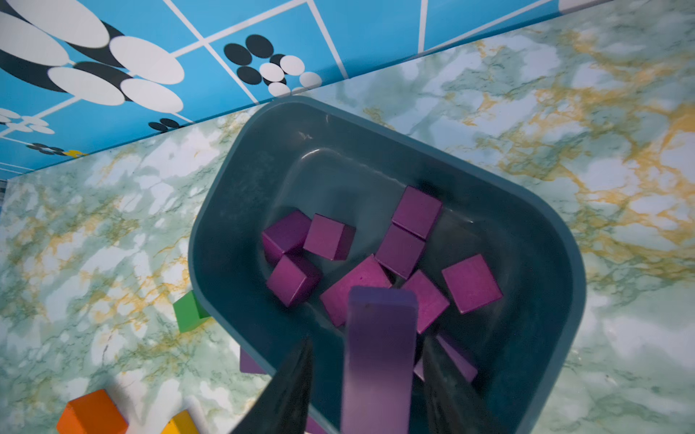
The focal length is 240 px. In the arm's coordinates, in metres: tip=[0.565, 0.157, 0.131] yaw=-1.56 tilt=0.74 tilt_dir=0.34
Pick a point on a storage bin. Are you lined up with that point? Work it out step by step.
Storage bin: at (232, 211)
Where the gripper would land if lowered straight down: (401, 309)
Error right in the image ≈ -0.141 m
Error up in the image ≈ 0.077 m
Image right, in the arm's axes = (cos(yaw), sin(yaw)) = (cos(-1.56), sin(-1.56)) = (0.011, -1.000)
Image up, in the arm's axes = (-sin(yaw), cos(yaw)) = (1.000, 0.011)
Move = error right * image right + error up * image up = -0.141 * (0.011, -1.000) + 0.077 * (1.000, 0.011) = (0.075, 0.142) m
New position = tip + move = (0.565, 0.157) + (0.075, 0.142) = (0.640, 0.299) m
Distance to move = sqrt(0.075^2 + 0.142^2) = 0.161 m
Lined up (within 0.02 m)? 0.161 >= 0.02, so no
